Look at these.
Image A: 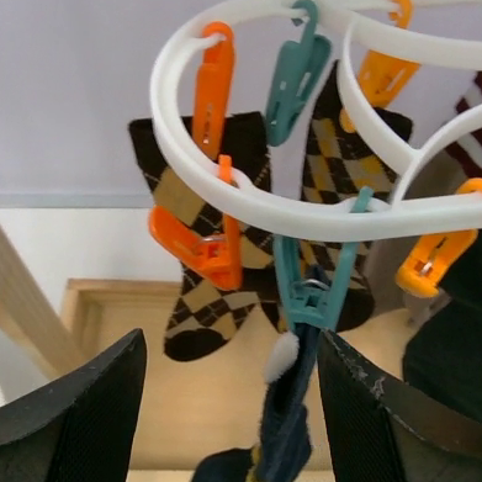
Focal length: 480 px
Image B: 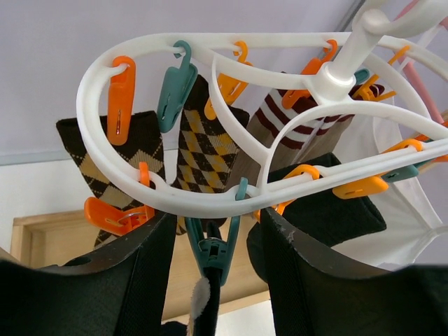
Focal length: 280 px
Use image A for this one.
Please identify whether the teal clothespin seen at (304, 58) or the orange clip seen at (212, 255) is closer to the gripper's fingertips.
the orange clip
